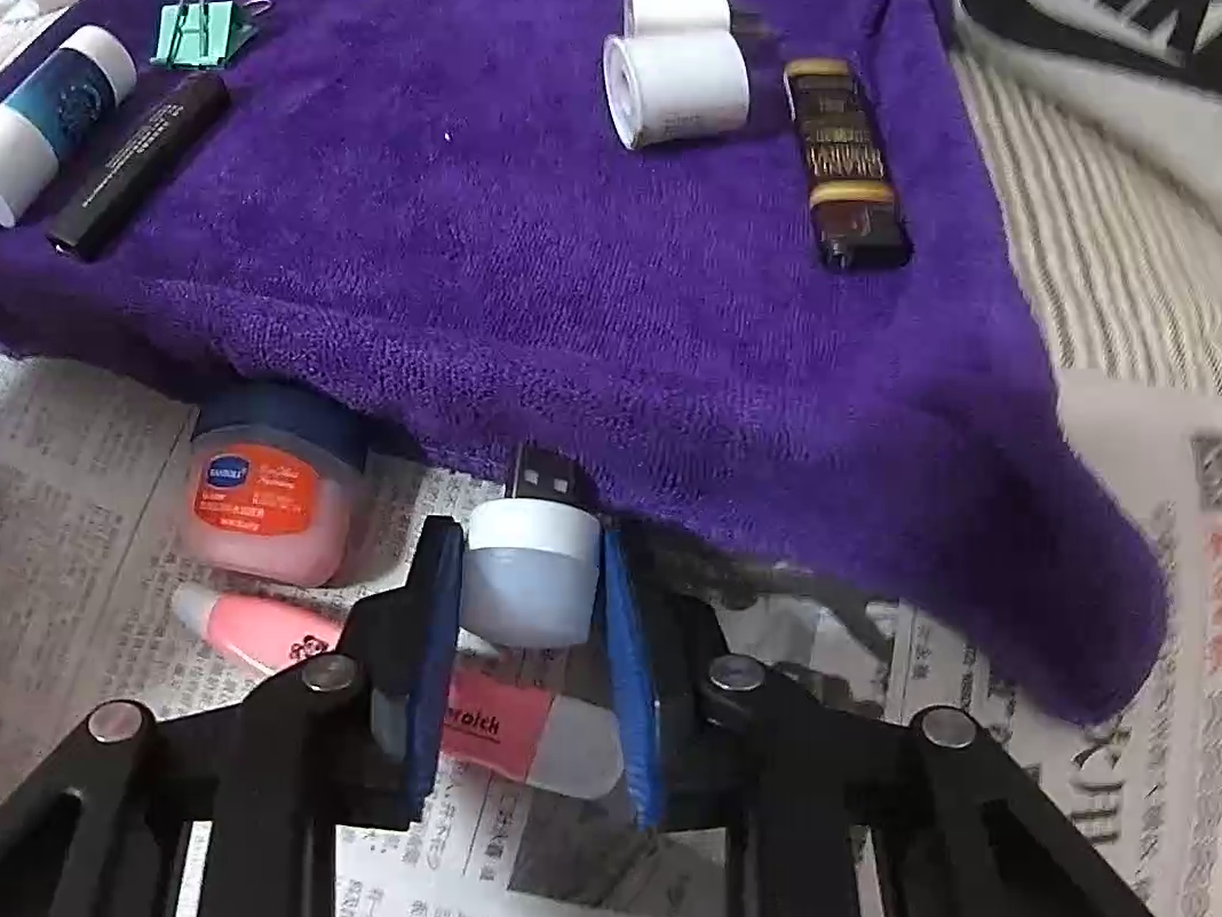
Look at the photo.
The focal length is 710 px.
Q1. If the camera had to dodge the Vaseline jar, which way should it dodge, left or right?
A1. right

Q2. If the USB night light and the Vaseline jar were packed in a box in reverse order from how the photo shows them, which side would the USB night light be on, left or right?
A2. left

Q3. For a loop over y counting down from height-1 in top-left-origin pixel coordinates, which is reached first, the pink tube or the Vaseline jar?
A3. the pink tube

